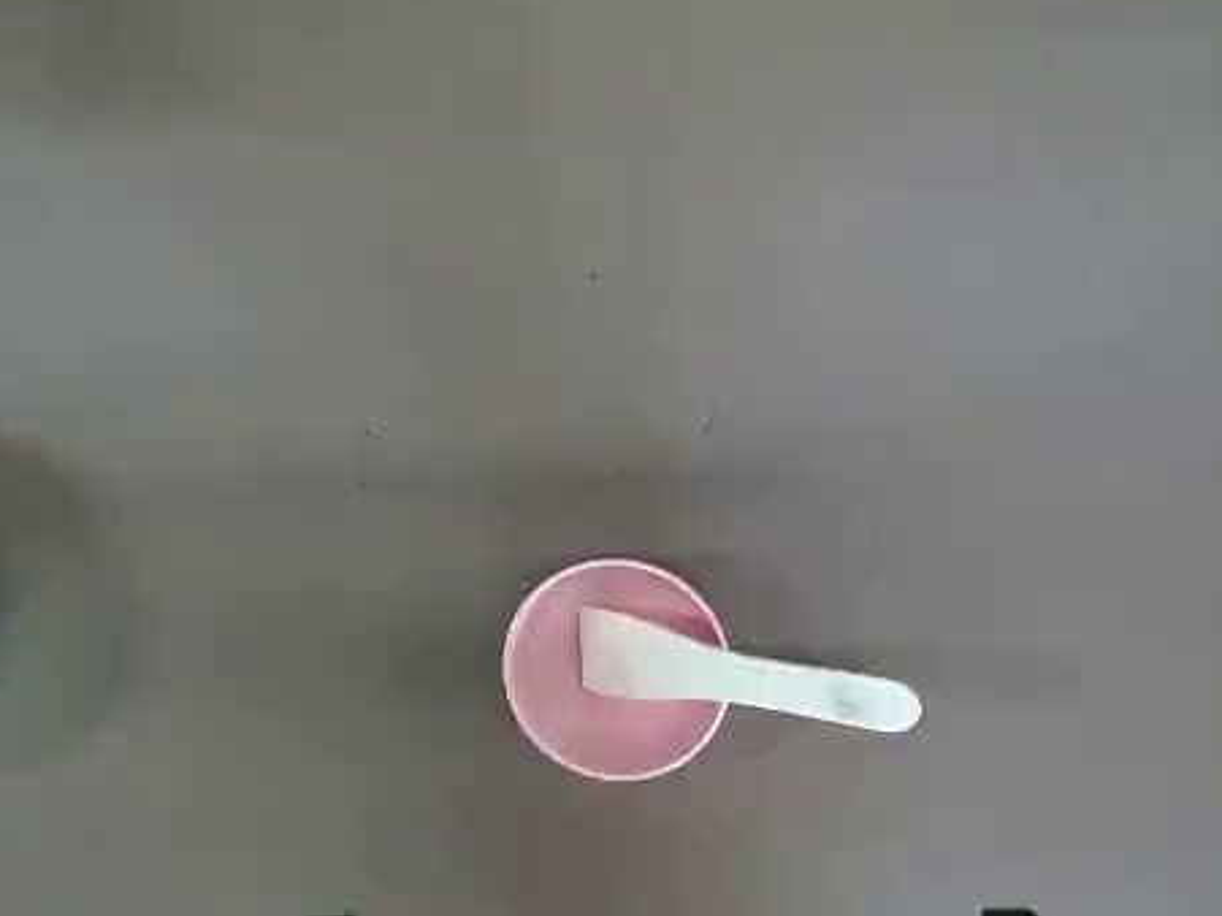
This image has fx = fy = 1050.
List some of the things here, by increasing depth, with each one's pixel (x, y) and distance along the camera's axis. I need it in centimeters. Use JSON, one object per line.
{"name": "pink bowl", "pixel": [600, 738], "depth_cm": 57.3}
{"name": "white spatula", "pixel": [621, 654], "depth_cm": 58.0}

